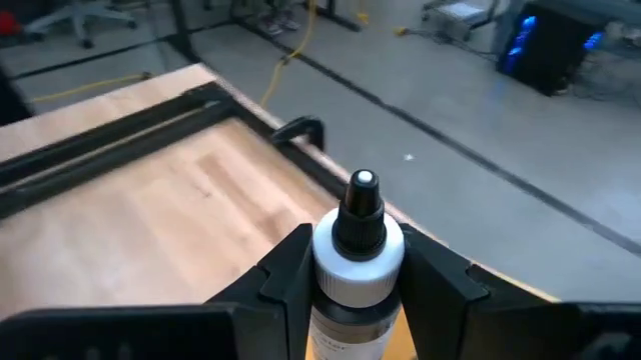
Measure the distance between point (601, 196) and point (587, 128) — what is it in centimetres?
60.8

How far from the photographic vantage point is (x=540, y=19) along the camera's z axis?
2.07m

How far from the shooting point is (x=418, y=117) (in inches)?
76.91

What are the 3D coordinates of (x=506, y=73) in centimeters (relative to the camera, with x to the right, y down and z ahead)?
(133.7, -79.7, 238.3)

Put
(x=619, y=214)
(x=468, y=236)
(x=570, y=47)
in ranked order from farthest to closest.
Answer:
(x=570, y=47)
(x=619, y=214)
(x=468, y=236)

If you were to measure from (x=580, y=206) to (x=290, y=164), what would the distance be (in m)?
1.67

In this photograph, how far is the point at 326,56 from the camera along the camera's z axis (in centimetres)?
244.2

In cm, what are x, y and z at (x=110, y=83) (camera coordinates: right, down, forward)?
(-137.3, -62.3, 204.9)

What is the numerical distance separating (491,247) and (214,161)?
1271 millimetres

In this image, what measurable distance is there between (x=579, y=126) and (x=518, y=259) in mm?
1208

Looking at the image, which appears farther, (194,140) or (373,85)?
(373,85)

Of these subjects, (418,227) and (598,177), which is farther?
(598,177)

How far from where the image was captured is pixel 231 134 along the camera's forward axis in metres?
0.48

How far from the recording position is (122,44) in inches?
94.93

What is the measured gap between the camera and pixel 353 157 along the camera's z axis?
1681 millimetres

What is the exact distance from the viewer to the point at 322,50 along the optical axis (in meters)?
2.50

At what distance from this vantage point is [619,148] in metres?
1.84
